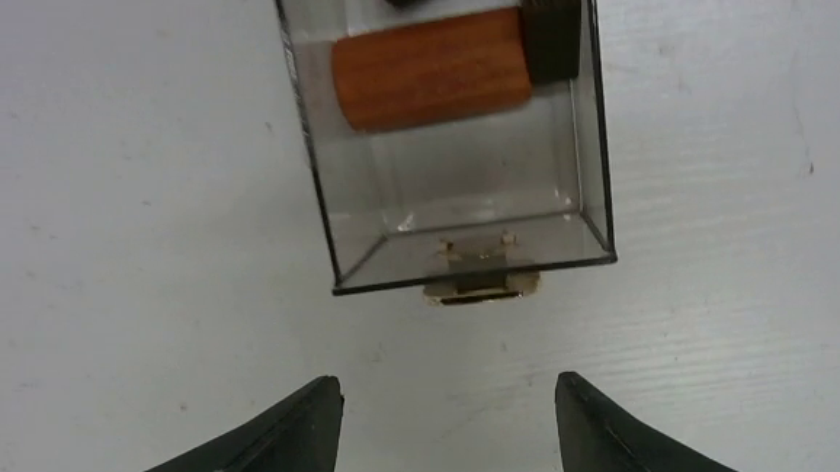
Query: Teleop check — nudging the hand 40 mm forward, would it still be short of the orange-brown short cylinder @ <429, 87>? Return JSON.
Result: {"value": true}
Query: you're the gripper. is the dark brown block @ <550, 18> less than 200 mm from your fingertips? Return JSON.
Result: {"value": true}
